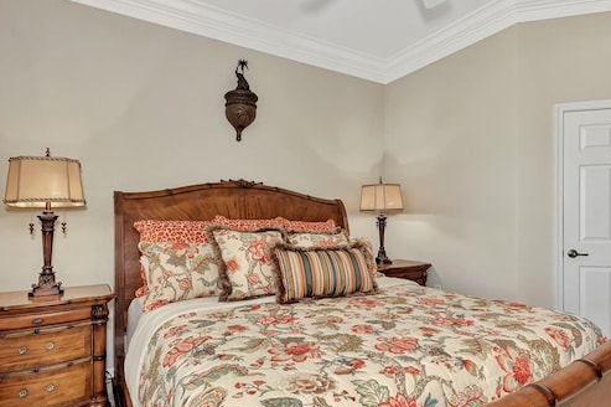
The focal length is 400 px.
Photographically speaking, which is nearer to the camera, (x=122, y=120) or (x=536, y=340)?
(x=536, y=340)

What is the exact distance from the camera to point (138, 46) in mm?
3065

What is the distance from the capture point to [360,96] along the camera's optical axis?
169 inches

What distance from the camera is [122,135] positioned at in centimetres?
295

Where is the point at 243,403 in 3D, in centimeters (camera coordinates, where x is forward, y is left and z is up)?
(99, 16, -51)

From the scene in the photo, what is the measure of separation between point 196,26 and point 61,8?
940 mm

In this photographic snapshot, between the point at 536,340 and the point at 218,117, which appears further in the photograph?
the point at 218,117

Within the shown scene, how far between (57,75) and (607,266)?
4317 millimetres

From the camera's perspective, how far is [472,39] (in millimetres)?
3613

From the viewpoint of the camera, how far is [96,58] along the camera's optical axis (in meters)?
2.90

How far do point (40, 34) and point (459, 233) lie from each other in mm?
3645

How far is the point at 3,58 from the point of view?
8.49 feet

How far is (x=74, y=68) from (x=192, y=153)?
3.18 feet

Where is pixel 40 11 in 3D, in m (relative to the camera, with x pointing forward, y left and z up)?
(2.73, 1.78, 1.28)

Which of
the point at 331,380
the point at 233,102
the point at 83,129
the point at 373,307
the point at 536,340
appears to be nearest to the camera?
the point at 331,380

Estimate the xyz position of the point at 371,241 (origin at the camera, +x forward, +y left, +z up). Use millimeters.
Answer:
(4271, -713, -415)

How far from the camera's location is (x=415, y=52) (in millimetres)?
4039

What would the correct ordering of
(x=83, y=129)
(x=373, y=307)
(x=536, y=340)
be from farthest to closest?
(x=83, y=129), (x=373, y=307), (x=536, y=340)

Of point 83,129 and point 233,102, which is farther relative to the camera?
point 233,102

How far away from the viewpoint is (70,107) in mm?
2779

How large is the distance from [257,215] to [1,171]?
5.73 ft

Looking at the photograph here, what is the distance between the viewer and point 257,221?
10.3 feet

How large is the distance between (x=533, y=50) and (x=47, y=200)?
370 cm
